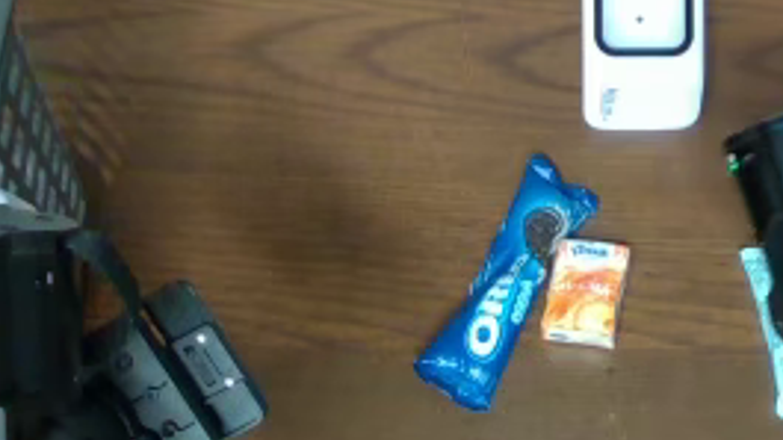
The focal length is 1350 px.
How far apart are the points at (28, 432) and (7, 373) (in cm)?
3.8
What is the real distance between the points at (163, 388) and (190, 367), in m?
0.021
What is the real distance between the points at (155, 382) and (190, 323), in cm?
3.4
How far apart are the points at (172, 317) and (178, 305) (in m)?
0.006
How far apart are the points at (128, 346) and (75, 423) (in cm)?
5.3
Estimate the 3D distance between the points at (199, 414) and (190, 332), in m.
0.039
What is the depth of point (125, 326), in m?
0.527
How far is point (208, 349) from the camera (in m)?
0.550
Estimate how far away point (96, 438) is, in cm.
49.4
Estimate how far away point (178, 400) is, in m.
0.535
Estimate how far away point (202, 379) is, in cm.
55.4
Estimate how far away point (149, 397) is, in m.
0.534
